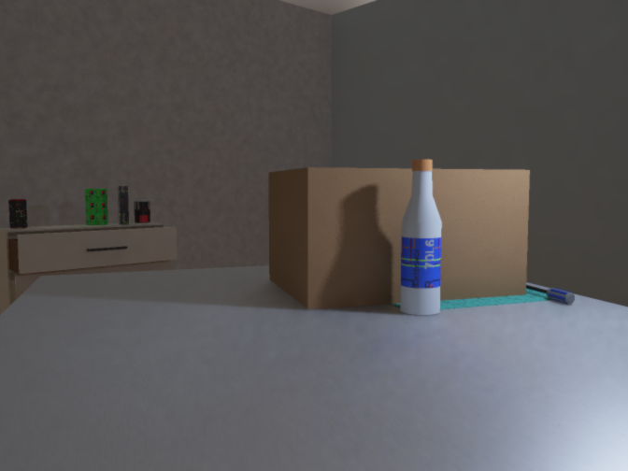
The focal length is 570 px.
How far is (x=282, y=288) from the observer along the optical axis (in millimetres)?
1052

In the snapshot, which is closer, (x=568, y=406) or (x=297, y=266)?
(x=568, y=406)

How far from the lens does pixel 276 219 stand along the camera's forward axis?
1.09 m

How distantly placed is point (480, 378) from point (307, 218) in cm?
39.3

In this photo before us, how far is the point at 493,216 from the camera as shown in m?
0.96

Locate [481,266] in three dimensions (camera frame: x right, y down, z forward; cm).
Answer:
(28.8, 5.4, 96.3)

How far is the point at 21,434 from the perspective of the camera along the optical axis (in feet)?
1.46

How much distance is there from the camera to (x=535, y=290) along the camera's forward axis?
3.249 ft

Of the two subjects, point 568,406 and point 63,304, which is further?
point 63,304

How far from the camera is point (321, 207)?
875mm

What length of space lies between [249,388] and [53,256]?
1.99 metres

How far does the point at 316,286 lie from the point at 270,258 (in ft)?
0.94

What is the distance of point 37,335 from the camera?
0.74 metres

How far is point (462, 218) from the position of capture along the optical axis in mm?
945

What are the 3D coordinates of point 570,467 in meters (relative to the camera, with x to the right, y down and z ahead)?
(0.176, 0.159, 0.383)

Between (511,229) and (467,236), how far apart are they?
0.09 metres

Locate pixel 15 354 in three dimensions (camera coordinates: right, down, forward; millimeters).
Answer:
(-342, 137, 658)

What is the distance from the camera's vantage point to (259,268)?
4.385ft

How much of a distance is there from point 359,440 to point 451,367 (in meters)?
0.20

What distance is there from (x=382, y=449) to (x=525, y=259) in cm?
66.8
